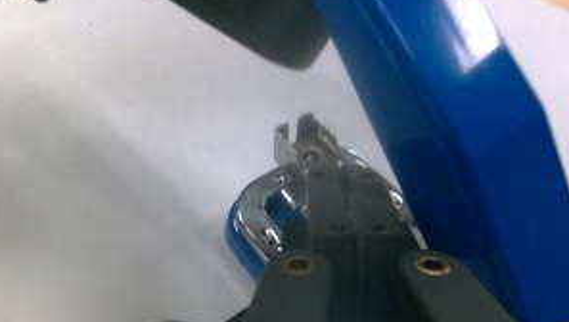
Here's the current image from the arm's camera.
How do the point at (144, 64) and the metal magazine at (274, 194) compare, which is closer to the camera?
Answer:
The metal magazine at (274, 194).
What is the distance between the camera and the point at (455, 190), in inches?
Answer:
It's about 3.2in away.
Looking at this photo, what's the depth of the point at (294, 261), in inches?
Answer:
Roughly 2.6in from the viewpoint.
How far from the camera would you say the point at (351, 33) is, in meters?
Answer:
0.082m from the camera.
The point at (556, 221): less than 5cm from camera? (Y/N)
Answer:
N
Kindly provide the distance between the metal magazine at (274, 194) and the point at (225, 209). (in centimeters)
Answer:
They're about 2.6cm apart.
